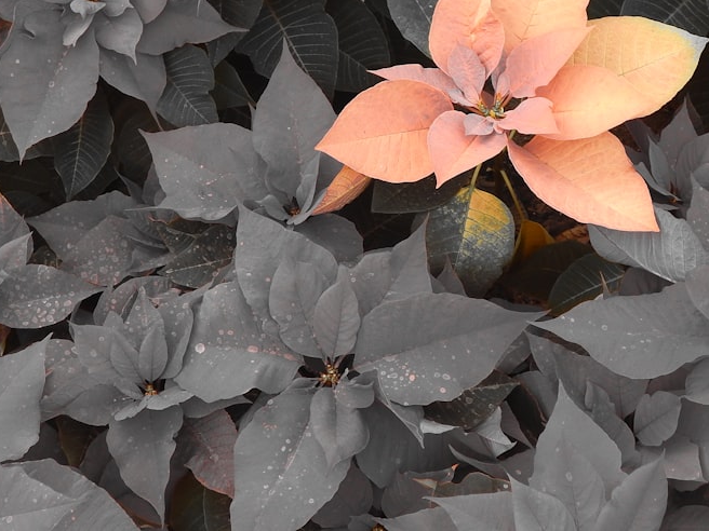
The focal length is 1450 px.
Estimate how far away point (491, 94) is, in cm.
78.4
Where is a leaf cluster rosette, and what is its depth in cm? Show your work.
Pixel: (522, 91)
Edges: (324, 136), (697, 58)
Apparent span = sqrt((697 - 324)^2 + (136 - 58)^2) = 381 px
Physical span ≈ 19.8 cm
Depth = focal length * physical span / apparent span = 1450 * 19.8 / 381 = 75.4 cm
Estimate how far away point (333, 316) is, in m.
0.744
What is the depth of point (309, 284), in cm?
75.2
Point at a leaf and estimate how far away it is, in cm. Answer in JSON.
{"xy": [642, 331], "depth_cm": 74.3}
